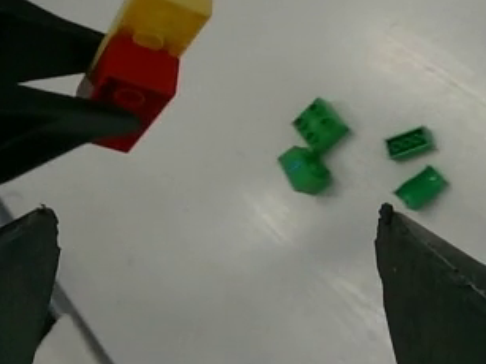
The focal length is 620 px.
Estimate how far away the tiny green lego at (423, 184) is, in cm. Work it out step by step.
Physical size ≈ 3.2 cm
Endpoints: (405, 204), (437, 171)
Size in pixels = sqrt((437 - 405)^2 + (204 - 171)^2) = 46 px
Distance from the camera = focal length * physical size / size in pixels = 620 * 3.2 / 46 = 43.1 cm
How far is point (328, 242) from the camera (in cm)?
48.8
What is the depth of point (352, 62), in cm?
50.5
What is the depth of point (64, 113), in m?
0.264
